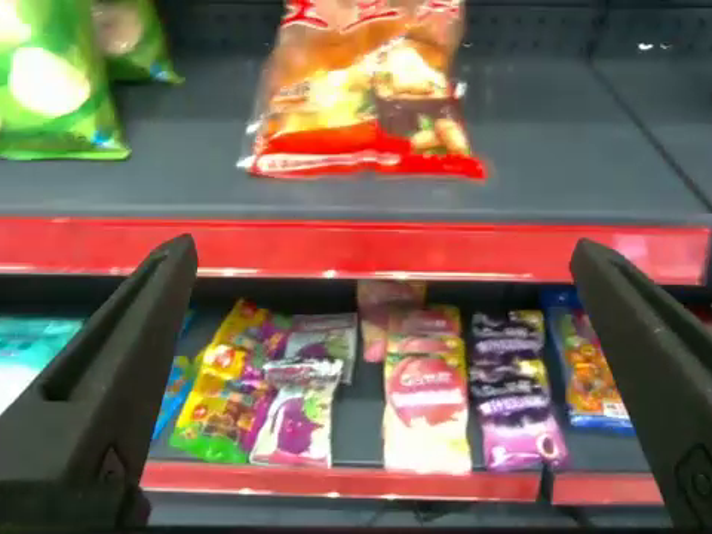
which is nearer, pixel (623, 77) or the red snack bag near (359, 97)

The red snack bag near (359, 97).

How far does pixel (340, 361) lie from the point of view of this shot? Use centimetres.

69.7 centimetres.

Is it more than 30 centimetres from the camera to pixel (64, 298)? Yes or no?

Yes.

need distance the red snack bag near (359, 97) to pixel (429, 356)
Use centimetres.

43.8 centimetres.

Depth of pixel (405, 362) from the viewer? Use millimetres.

684 millimetres.

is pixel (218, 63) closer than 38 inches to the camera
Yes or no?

Yes.

